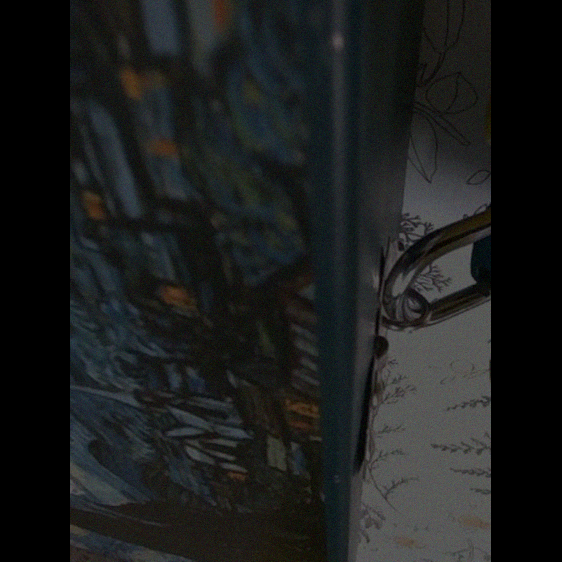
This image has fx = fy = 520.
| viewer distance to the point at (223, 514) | 8.5 cm |
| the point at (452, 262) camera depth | 13.1 cm |
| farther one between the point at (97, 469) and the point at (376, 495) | the point at (376, 495) |
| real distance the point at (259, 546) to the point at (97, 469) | 3.1 cm |
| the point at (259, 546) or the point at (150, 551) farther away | the point at (150, 551) |
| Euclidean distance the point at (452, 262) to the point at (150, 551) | 10.0 cm |
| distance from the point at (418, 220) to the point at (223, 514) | 7.8 cm |
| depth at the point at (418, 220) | 12.4 cm |
